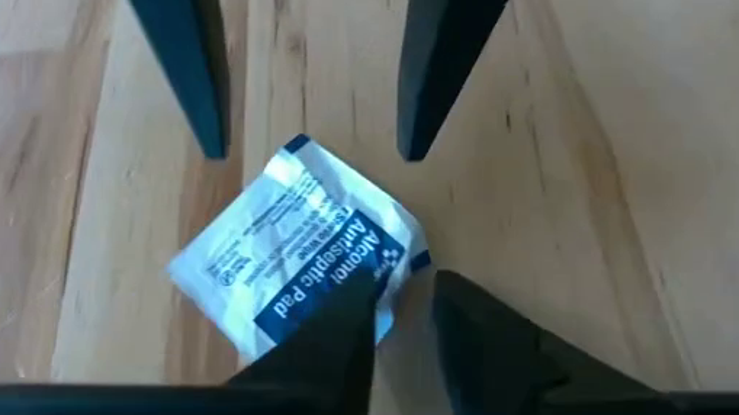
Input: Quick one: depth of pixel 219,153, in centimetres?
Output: roughly 9.4 cm
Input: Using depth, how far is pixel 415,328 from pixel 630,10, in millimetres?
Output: roughly 116 mm
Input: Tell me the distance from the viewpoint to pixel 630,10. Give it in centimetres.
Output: roughly 14.2 cm
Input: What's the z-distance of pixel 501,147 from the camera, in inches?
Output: roughly 4.9 in
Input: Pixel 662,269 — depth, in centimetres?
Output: roughly 10.9 cm
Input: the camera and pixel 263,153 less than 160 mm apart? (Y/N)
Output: Y
